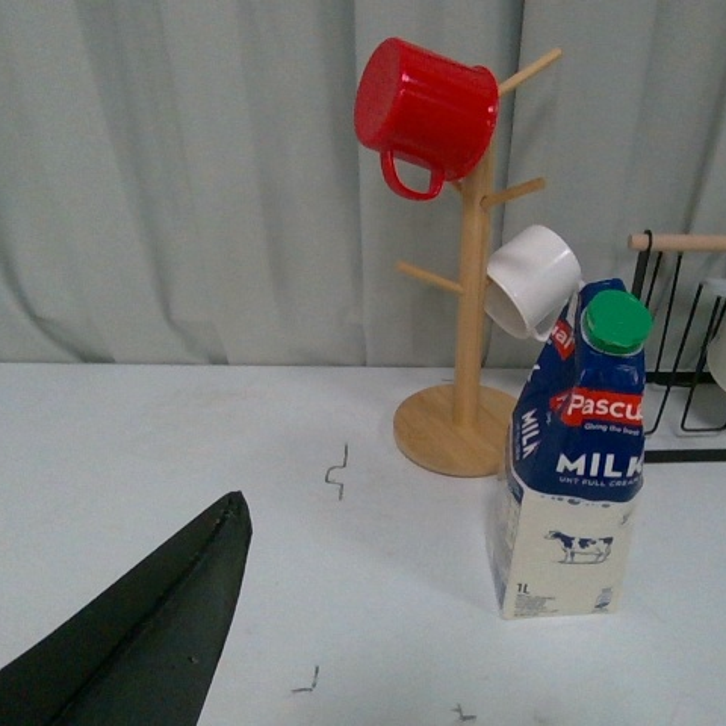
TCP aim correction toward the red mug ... left 11mm / up 28mm
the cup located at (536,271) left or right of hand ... right
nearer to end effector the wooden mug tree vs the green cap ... the green cap
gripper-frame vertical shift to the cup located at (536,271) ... down 98mm
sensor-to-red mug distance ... 354mm
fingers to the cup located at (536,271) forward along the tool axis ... 369mm
